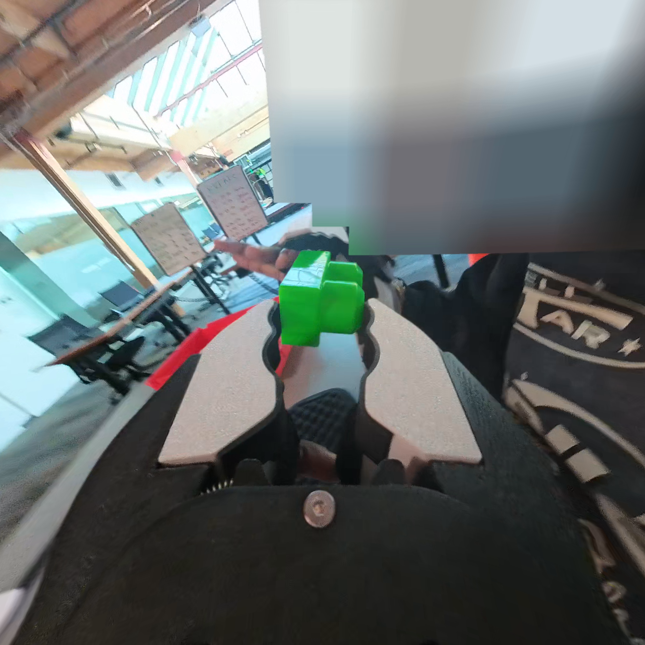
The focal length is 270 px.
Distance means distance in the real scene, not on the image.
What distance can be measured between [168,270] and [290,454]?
149.1cm

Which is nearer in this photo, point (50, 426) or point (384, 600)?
point (384, 600)

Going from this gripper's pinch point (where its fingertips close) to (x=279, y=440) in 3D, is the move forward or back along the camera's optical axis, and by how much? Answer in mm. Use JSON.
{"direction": "back", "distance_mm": 69}

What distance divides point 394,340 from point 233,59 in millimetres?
6488

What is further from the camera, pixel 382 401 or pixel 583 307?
pixel 583 307

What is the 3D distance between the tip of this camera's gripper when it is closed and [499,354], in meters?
0.291

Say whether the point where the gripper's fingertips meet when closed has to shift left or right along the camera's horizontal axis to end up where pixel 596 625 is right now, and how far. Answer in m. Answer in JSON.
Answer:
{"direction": "right", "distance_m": 0.041}

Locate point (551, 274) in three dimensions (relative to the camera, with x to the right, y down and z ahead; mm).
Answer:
(197, -41, 233)

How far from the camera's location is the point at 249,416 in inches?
2.79

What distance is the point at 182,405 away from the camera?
0.074 meters

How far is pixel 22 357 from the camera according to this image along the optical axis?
403.8cm

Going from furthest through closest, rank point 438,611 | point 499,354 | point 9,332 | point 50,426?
point 9,332, point 50,426, point 499,354, point 438,611

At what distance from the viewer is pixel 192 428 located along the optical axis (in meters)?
0.068

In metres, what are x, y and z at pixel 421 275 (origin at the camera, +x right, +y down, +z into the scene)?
(0.750, -0.355, 2.052)

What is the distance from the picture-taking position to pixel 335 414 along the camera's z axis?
0.376 m

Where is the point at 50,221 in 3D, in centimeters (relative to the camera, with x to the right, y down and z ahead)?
(-473.6, -176.0, 471.9)

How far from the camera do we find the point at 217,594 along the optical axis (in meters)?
0.040

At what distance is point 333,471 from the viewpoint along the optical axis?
0.310 m

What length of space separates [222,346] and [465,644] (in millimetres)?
87

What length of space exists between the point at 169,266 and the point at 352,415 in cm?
149.1

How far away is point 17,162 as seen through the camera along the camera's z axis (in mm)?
4395

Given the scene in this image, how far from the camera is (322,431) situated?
362 mm

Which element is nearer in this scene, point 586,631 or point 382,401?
point 586,631

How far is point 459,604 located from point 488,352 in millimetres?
356

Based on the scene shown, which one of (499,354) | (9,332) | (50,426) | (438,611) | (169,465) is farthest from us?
(9,332)

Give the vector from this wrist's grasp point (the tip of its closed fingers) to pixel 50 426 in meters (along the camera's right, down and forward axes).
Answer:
(-3.252, 1.252, 3.089)

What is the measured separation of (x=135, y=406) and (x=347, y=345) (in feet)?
2.136
